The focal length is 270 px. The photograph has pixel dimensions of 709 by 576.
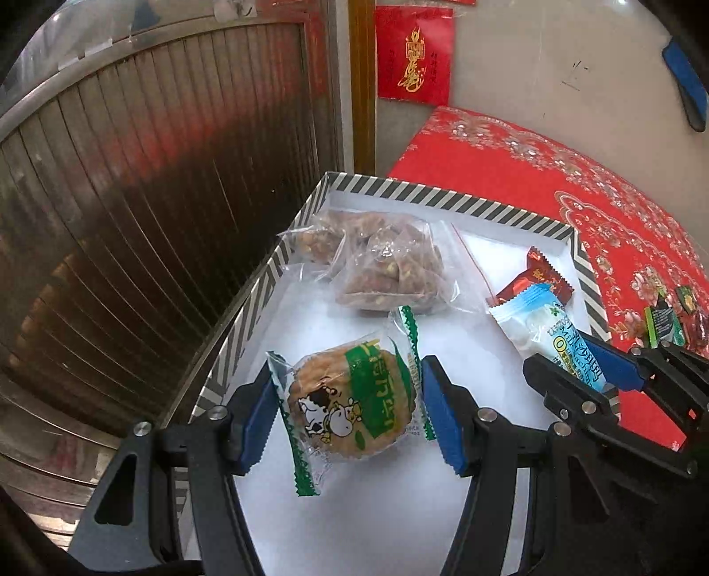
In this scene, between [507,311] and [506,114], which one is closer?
[507,311]

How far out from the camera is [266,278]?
14.9 centimetres

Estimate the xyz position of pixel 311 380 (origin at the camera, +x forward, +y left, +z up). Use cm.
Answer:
(9.2, 1.4, -3.1)

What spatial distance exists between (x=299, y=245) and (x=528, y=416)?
0.17m

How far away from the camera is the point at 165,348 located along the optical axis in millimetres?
300

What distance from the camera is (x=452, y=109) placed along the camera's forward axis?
0.47 metres

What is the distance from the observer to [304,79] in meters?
0.37

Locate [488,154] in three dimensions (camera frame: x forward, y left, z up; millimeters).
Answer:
(326, -201, 202)

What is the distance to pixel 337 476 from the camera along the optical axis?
113mm

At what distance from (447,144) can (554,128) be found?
375mm

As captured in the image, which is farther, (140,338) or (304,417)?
(140,338)

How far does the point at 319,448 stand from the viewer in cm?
8.8

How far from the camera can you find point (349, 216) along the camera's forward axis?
6.01 inches

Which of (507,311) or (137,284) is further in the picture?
(137,284)

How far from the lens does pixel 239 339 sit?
0.433ft

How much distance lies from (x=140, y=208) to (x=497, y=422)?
0.33m

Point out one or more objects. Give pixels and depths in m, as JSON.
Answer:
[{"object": "cartoon cow", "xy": [350, 406], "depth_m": 0.093}, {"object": "yellowish wooden door post", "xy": [361, 80], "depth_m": 0.469}, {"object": "brown ribbed shutter", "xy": [155, 200], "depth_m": 0.229}]

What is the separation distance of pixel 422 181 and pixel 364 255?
0.17 metres
